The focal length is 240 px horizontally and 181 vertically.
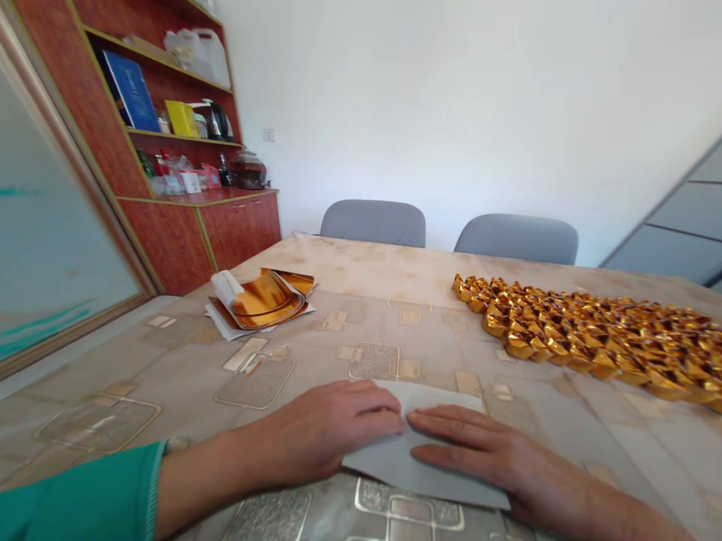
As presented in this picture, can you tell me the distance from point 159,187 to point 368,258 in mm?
1239

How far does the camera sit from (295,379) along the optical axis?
306 mm

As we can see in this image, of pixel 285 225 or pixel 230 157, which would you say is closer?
pixel 230 157

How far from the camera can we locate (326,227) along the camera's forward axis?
2.926 ft

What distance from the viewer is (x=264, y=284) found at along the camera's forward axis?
0.448m

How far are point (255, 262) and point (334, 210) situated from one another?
40.0 cm

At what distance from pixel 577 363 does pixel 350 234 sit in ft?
2.395

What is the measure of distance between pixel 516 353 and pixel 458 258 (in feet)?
1.454

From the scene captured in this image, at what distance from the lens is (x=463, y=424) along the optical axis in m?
0.228

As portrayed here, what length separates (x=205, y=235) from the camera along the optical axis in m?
1.213

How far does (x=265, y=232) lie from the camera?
5.729 ft

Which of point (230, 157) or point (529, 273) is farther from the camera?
point (230, 157)

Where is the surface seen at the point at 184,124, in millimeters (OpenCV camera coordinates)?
(-862, -953, 1163)

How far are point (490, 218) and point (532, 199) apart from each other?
1.021m

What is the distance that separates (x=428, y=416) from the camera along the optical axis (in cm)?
24.5

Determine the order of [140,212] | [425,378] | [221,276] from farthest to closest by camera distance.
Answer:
1. [140,212]
2. [221,276]
3. [425,378]

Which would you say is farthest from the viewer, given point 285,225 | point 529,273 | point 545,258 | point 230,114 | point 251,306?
point 285,225

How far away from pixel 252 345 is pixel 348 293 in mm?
222

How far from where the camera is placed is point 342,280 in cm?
56.7

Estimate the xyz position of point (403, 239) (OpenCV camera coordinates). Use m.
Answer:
(0.157, -0.151, 0.866)

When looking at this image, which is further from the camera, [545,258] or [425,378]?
[545,258]

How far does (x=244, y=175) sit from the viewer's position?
60.35 inches

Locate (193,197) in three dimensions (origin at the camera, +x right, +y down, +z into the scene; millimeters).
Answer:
(-952, -550, 1362)
